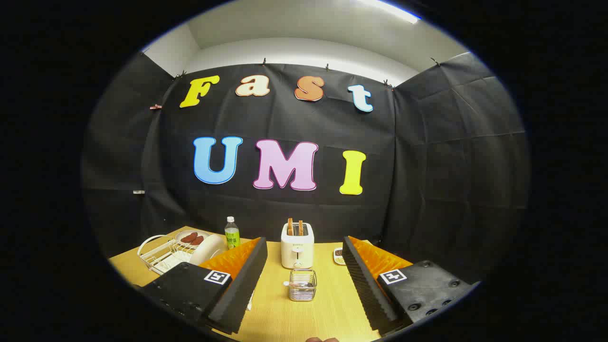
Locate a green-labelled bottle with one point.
(232, 233)
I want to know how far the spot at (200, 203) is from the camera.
745 millimeters, roughly.
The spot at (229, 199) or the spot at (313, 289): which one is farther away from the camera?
The farther one is the spot at (229, 199).
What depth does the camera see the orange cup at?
I can't spot any orange cup.
